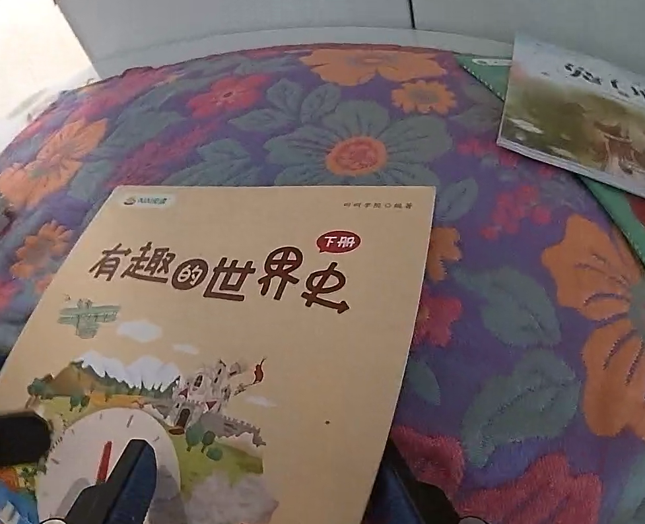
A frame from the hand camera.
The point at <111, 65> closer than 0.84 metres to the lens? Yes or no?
Yes

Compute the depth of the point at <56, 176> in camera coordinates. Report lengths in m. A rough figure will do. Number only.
0.24

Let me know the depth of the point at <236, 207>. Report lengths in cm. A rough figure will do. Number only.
17

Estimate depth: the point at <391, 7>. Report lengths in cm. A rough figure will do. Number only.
37

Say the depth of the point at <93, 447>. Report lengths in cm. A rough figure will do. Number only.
11

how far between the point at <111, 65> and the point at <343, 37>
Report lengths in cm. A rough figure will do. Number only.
31

